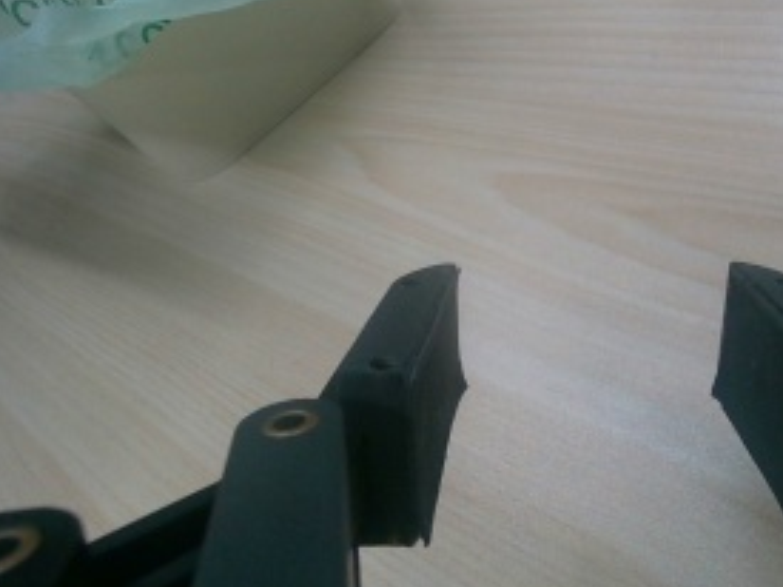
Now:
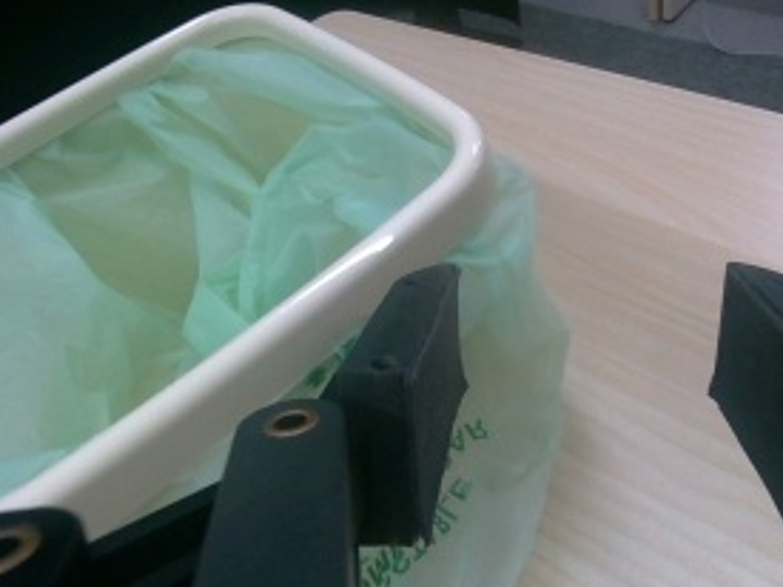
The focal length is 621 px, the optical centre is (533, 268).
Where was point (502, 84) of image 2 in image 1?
out of view
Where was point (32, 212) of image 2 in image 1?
out of view
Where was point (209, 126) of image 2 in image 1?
out of view
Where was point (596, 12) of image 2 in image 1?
out of view
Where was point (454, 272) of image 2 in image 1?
on the gripper
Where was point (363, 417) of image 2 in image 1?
on the gripper
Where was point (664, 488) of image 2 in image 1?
[507, 3]
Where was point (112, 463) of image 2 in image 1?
out of view
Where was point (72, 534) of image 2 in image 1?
on the gripper
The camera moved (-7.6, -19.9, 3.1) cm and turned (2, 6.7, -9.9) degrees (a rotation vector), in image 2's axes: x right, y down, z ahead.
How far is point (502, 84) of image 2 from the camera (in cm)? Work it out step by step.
Same point in image 1: out of view, so can't triangulate
Depth by eye ≈ 45.6 cm
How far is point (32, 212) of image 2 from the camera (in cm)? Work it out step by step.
Same point in image 1: out of view, so can't triangulate
Depth by eye ≈ 20.5 cm
